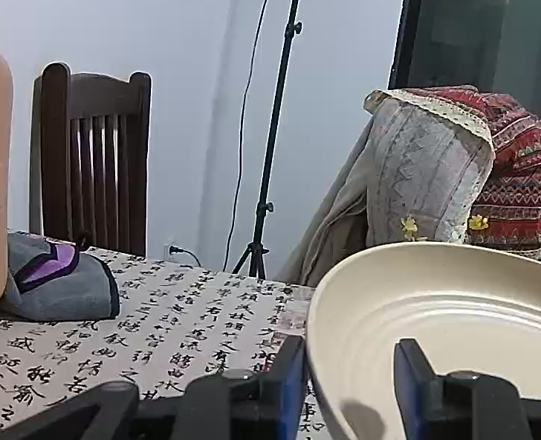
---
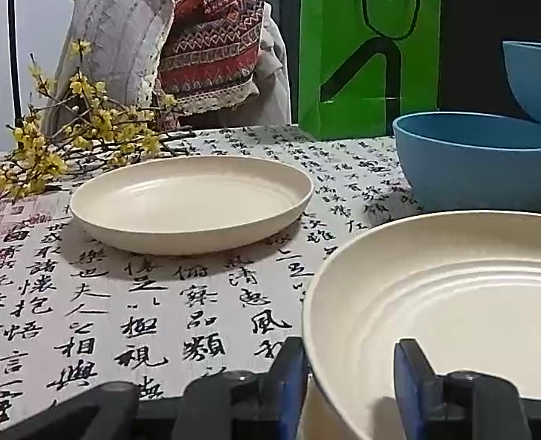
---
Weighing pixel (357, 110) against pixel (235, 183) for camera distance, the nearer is pixel (235, 183).
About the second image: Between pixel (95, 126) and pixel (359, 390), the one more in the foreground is pixel (359, 390).
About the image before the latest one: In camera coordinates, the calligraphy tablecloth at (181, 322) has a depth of 54.2 cm.
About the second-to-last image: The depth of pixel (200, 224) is 196.1 cm.
